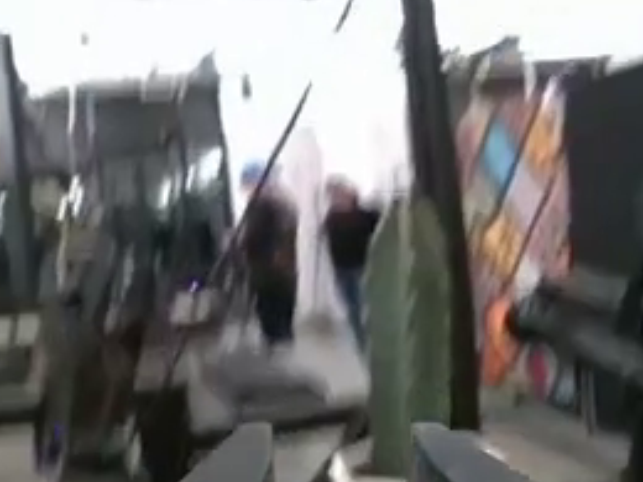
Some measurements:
depth of the spot at pixel (218, 376)
Roughly 4.7 feet.
For this image, determine the depth of the spot at pixel (218, 396).
Maybe 4.4 feet.
How far is the spot at pixel (476, 40) from me, looking through this camera?
About 15.6 feet from the camera.
